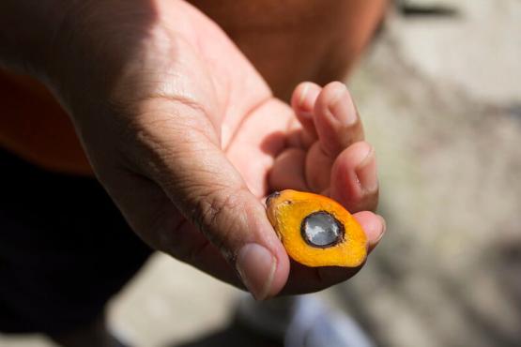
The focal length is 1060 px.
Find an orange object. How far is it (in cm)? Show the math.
Location: (316, 230)
Edge pixels: (267, 200), (364, 258)
Span in pixels = √((364 - 267)² + (258 - 200)²) = 113 px
Physical span ≈ 3.7 cm
Distance = focal length × physical span / span in pixels = 1060 × 3.7 / 113 = 34.7 cm
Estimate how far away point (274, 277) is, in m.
0.318
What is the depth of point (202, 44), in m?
0.392
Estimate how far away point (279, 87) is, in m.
0.449
